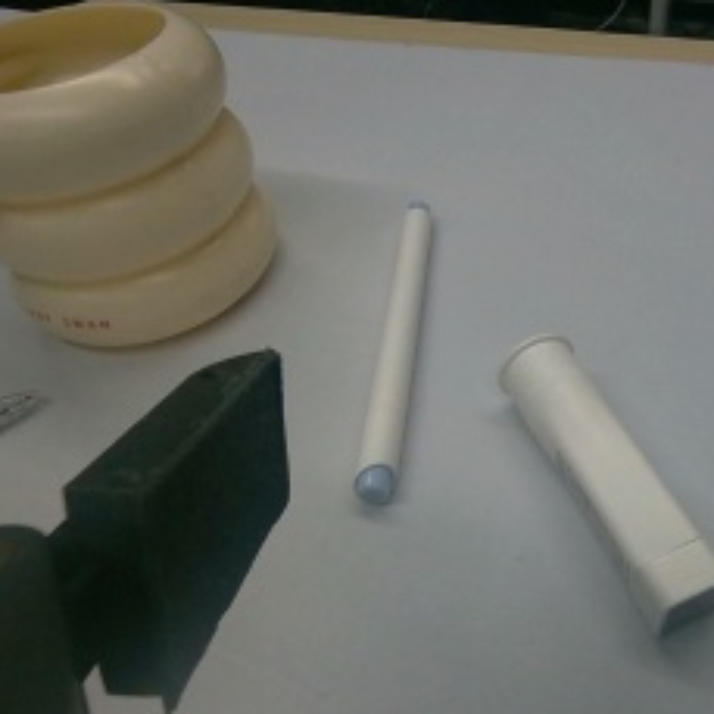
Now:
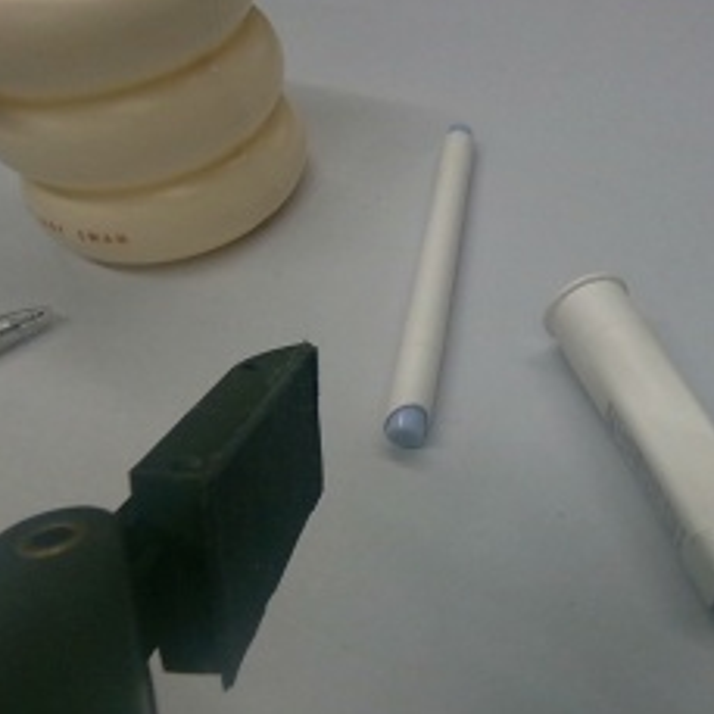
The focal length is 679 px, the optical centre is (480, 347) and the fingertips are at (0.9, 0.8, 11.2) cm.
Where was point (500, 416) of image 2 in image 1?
[461, 470]
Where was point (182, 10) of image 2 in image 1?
[159, 119]
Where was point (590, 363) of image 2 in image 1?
[540, 416]
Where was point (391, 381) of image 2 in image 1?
[359, 444]
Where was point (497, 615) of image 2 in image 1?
[462, 656]
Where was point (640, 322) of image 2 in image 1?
[585, 377]
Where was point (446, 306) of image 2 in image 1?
[409, 371]
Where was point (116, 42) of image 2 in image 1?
[99, 149]
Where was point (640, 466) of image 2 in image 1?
[589, 508]
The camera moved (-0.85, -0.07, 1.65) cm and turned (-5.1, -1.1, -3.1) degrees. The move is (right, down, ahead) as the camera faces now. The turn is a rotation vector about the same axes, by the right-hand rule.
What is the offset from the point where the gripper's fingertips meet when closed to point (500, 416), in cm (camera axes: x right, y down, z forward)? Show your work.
Match in image 1: (461, 470)
Lens distortion: small
With the camera's turn undone = (461, 470) rotated by (5.1, 1.1, 3.1) degrees = (469, 408)
Disparity in x = 469 − 500 = -31 px
Pixels from centre = 469 − 480 = -11 px
Depth = (focal length × move right − pixels from centre × move ahead) ÷ disparity = (679 × (-0.85) − (-11) × 1.65) ÷ (-31) = (-577.15 − (-18.15)) ÷ (-31) = -559 ÷ (-31) = 18.0 cm
Right of the camera = (x − centre x) × depth ÷ focal length = (500 − 480) × 18.0 ÷ 679 = 0.5 cm
Down from the camera = (y − centre y) × depth ÷ focal length = (416 − 347) × 18.0 ÷ 679 = 1.8 cm
Offset = (right, down, depth) − fingertips = (0.5, 1.8, 18.0) − (0.9, 0.8, 11.2) = (-0.4, 1.0, 6.8) cm
Between the fingers? no
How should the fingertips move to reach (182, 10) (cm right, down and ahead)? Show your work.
Match in image 1: (159, 119)
Lens distortion: small
With the camera's turn undone = (159, 119) rotated by (5.1, 1.1, 3.1) degrees = (178, 34)
Disparity in y = 34 − 10 = 24 px
Pixels from centre = 34 − 347 = -313 px
Depth = (focal length × move down − pixels from centre × move ahead) ÷ disparity = (679 × (-0.07) − (-313) × 1.65) ÷ 24 = (-47.53 − (-516.45)) ÷ 24 = 468.92 ÷ 24 = 19.5 cm
Right of the camera ≈ -8.7 cm
Down from the camera ≈ -9.8 cm
Offset = (right, down, depth) − fingertips = (-8.7, -9.8, 19.5) − (0.9, 0.8, 11.2) = (-9.6, -10.6, 8.3) cm
Between the fingers? no
